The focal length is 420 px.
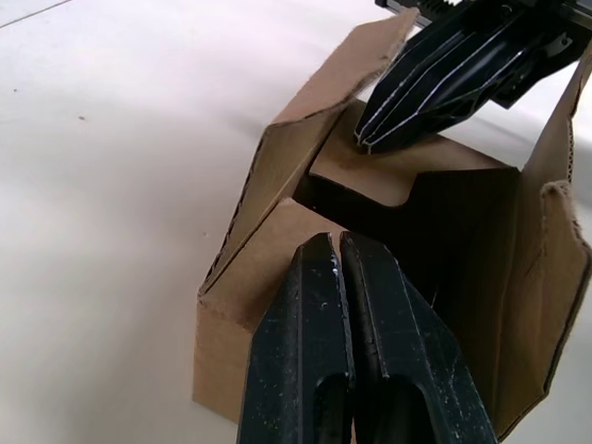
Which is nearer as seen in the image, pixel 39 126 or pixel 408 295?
pixel 408 295

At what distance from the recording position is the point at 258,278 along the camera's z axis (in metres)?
0.094

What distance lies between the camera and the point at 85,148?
18.4 cm

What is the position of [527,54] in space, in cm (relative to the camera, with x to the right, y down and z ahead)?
(7.7, -5.6, 13.7)

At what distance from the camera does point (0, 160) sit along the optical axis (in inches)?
6.67

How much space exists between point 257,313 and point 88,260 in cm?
8.9

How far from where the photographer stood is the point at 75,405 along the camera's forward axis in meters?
0.116

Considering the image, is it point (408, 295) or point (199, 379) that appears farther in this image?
point (199, 379)

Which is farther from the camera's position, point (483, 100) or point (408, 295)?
point (483, 100)

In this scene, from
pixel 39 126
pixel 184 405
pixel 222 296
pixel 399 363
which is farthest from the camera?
pixel 39 126

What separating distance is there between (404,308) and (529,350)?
0.089 feet

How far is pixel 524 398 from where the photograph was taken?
7.2 centimetres

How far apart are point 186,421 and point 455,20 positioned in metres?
0.150

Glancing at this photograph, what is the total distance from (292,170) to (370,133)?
30 millimetres

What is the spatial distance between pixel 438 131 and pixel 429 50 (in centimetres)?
2.5

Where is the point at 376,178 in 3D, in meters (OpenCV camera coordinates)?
(0.024, -0.013, 0.127)

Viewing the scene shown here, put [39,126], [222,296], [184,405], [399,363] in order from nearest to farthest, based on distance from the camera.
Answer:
[399,363] < [222,296] < [184,405] < [39,126]

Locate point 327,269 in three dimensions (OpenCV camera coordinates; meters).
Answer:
(0.006, 0.008, 0.075)

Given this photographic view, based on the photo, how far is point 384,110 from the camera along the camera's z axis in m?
0.125

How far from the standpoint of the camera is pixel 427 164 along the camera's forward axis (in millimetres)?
130

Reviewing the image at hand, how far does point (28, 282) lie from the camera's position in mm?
137

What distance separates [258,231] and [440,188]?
2.52 inches

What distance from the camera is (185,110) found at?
8.44 inches
